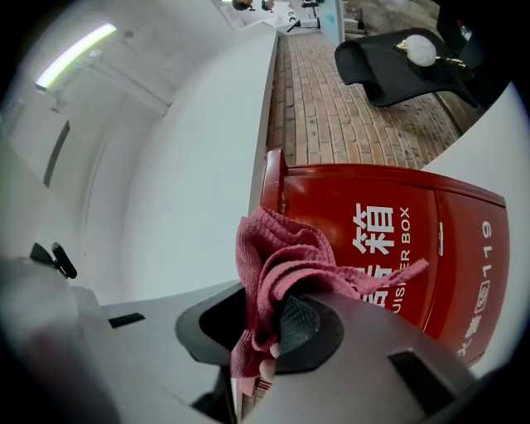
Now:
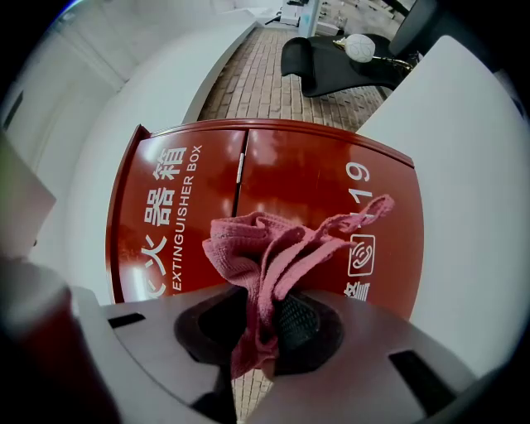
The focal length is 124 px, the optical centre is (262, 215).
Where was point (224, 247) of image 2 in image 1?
moved
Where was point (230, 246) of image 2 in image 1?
moved
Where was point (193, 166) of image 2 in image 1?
[406, 239]
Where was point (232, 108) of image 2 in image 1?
[299, 122]
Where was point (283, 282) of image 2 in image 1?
on the gripper
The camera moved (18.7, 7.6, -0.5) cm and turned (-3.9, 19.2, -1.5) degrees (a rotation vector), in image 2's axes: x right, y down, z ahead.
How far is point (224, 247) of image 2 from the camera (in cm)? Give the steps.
In image 1: it moved, so can't triangulate
Depth ~ 9.1 cm
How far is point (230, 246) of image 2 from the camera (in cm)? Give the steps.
In image 1: it moved, so can't triangulate
Depth ~ 9.2 cm
